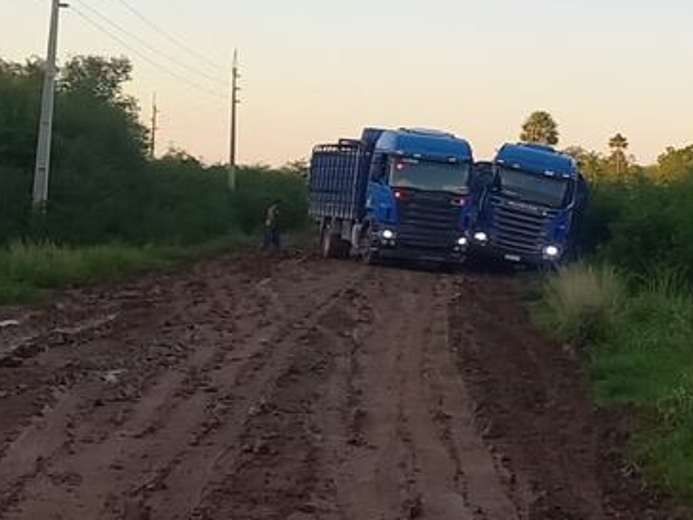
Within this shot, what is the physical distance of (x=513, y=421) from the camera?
1457cm

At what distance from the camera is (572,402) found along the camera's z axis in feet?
52.7

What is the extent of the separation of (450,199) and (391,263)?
12.0 feet

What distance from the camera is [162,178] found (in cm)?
6115

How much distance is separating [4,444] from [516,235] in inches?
1137

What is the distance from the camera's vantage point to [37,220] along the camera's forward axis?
4044 cm

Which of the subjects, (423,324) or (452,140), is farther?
(452,140)

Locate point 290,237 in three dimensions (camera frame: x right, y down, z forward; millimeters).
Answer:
(-2438, -996, 64746)

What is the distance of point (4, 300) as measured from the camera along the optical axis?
2648cm

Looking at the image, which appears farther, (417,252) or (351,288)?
(417,252)

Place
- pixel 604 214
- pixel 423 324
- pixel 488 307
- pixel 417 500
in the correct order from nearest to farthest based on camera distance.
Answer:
pixel 417 500 → pixel 423 324 → pixel 488 307 → pixel 604 214

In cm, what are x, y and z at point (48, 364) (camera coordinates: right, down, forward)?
(-339, 119, 1710)

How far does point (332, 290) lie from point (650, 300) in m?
8.03

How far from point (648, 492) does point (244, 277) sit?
76.4 ft

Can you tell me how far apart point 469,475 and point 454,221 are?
2801cm

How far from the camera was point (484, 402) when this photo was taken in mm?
15704

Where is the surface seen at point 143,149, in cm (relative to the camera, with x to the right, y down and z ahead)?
(-839, -458, 6184)

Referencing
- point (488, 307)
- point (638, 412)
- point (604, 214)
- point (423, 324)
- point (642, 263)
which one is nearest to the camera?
point (638, 412)

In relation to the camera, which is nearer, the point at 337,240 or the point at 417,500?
the point at 417,500

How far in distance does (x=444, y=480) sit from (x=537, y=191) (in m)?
29.2

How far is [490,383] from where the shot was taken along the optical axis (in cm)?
1727

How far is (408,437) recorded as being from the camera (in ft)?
43.6

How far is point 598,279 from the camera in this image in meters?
26.8
